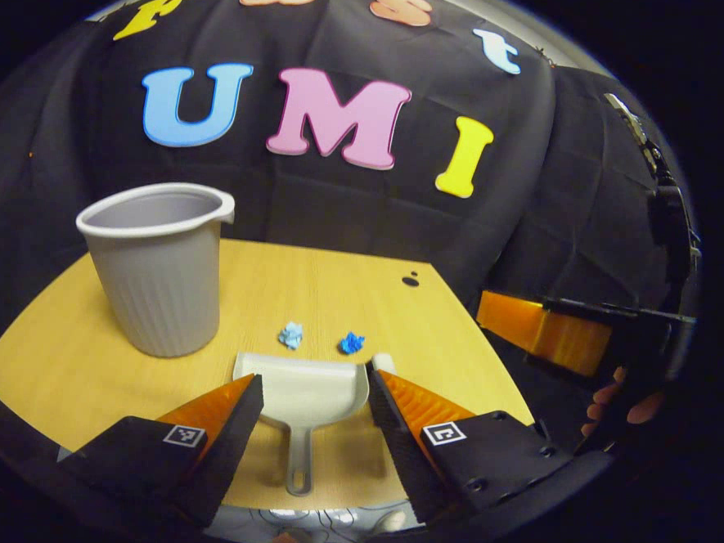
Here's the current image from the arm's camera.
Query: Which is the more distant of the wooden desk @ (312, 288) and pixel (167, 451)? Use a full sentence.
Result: Comparing the wooden desk @ (312, 288) with pixel (167, 451), the object at greater depth is the wooden desk @ (312, 288).
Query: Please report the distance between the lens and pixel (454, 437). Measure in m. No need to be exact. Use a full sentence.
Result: Pixel (454, 437) is at a depth of 0.07 m.
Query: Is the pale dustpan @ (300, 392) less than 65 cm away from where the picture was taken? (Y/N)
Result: Y
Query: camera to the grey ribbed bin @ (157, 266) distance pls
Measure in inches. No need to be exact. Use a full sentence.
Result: The distance between the lens and the grey ribbed bin @ (157, 266) is 9 in.
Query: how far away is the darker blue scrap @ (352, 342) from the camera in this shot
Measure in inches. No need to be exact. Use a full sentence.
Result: The camera sees the darker blue scrap @ (352, 342) at a depth of 18 in.
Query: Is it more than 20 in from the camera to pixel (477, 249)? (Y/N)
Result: Y
